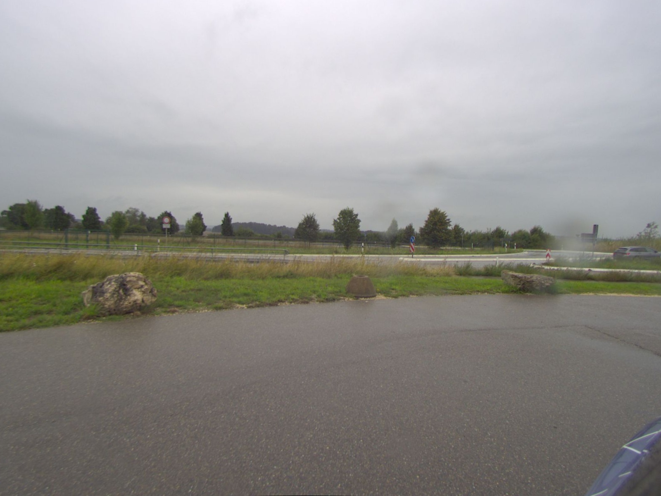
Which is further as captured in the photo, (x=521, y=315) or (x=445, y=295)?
(x=445, y=295)

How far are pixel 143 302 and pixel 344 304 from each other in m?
3.64

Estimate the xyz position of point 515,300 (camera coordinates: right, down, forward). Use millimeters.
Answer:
(4002, 1095, 9171)

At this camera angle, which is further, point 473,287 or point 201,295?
point 473,287

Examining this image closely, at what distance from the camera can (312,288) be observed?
933 cm

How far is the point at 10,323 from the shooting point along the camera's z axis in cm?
524

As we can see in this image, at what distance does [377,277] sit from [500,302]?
11.8 ft

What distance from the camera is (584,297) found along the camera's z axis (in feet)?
32.0

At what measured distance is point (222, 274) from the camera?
9877 millimetres

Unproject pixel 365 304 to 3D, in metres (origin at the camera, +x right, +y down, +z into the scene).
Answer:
(0.67, 1.05, 7.97)

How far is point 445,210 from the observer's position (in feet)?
186

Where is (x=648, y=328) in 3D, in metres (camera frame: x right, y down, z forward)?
(5.12, 1.24, 6.95)

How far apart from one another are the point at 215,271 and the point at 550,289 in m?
8.38

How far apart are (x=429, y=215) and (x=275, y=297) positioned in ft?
163

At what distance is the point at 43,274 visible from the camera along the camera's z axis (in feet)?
25.7

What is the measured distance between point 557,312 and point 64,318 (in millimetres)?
8407

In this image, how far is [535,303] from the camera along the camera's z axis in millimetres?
8760

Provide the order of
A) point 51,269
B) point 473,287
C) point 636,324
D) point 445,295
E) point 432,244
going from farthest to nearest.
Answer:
point 432,244 > point 473,287 > point 445,295 > point 51,269 > point 636,324

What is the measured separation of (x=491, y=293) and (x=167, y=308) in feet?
23.9

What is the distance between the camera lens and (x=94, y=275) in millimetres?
8245

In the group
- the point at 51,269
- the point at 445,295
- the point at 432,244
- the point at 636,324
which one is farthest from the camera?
the point at 432,244

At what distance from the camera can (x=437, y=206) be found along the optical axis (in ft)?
184

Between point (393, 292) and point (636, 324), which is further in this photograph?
point (393, 292)
